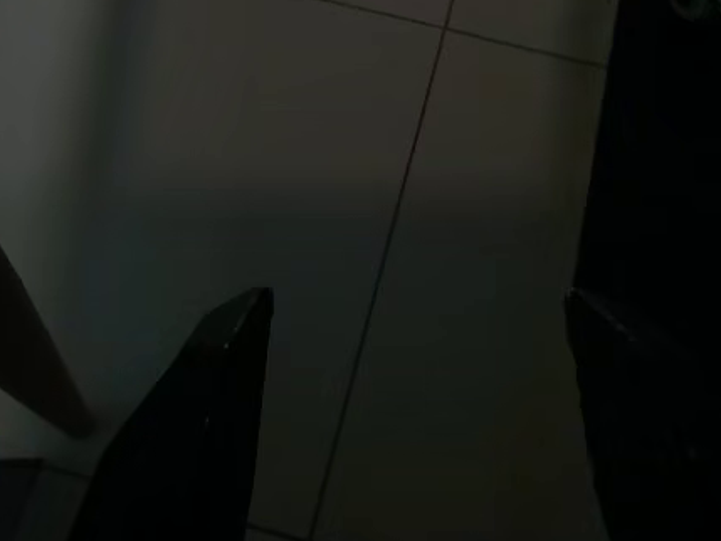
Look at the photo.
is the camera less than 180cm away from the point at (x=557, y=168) yep
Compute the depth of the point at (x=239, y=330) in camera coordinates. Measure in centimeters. The distance between the lens and the point at (x=239, y=330) is 9.5cm.
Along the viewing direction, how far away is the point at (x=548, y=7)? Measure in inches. Measured from the camera, the point at (x=548, y=7) is 34.0in away.
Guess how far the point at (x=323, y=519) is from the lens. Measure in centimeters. In this image, the depth of the point at (x=323, y=519) is roughly 70.6cm.
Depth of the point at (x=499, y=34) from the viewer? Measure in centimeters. In this image, the depth of the point at (x=499, y=34) is roughly 85.5cm.
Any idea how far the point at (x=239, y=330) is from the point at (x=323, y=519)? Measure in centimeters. As the crow flies, the point at (x=239, y=330) to the point at (x=323, y=519) is 65.8cm.
